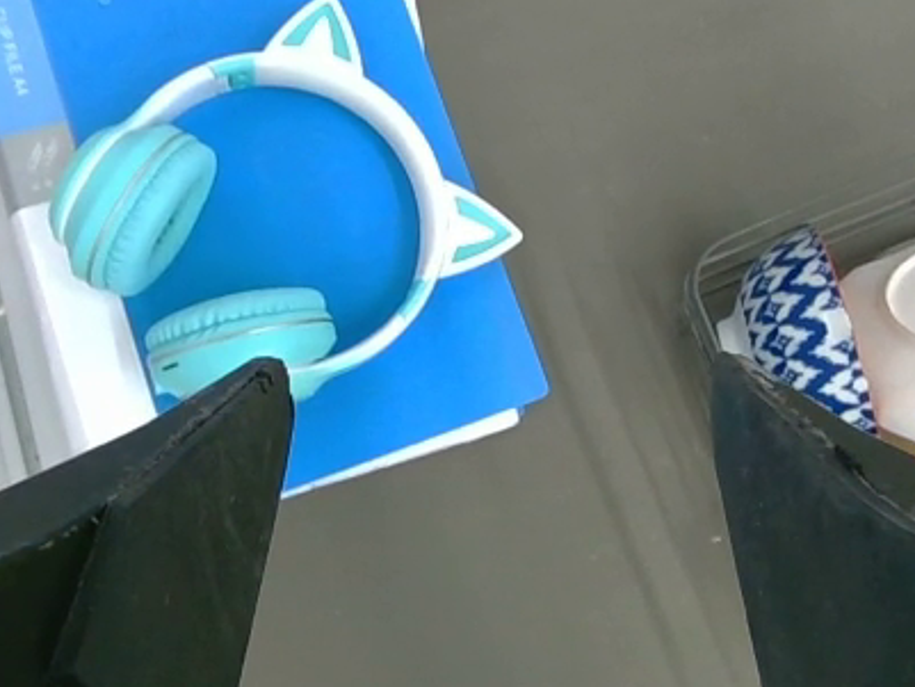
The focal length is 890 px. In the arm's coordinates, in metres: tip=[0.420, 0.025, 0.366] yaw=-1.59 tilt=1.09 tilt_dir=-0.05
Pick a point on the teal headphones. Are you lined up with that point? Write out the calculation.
Teal headphones: pixel (138, 183)
Going straight down, the gripper lands at: (472, 438)
Gap right in the image ≈ -0.156 m
Gap up in the image ≈ 0.113 m
Image right, in the arm's axes = (cos(yaw), sin(yaw)) = (cos(-1.59), sin(-1.59)) = (-0.019, -1.000)
Image up, in the arm's axes = (-sin(yaw), cos(yaw)) = (1.000, -0.019)
Move = gap right × image right + gap up × image up = -0.156 × (-0.019, -1.000) + 0.113 × (1.000, -0.019) = (0.116, 0.154) m
New position = tip + move = (0.420, 0.025) + (0.116, 0.154) = (0.536, 0.179) m
Distance to move = √(0.116² + 0.154²) = 0.193 m
Lined up (within 0.02 m)? 0.193 ≥ 0.02, so no
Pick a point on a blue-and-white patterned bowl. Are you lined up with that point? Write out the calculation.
Blue-and-white patterned bowl: pixel (790, 325)
Going straight down, the gripper lands at: (472, 438)
Gap right in the image ≈ 0.136 m
Gap up in the image ≈ 0.044 m
Image right, in the arm's axes = (cos(yaw), sin(yaw)) = (cos(-1.59), sin(-1.59)) = (-0.019, -1.000)
Image up, in the arm's axes = (-sin(yaw), cos(yaw)) = (1.000, -0.019)
Move = gap right × image right + gap up × image up = 0.136 × (-0.019, -1.000) + 0.044 × (1.000, -0.019) = (0.041, -0.137) m
New position = tip + move = (0.420, 0.025) + (0.041, -0.137) = (0.461, -0.112) m
Distance to move = √(0.041² + (-0.137)²) = 0.143 m
Lined up (within 0.02 m)? 0.143 ≥ 0.02, so no
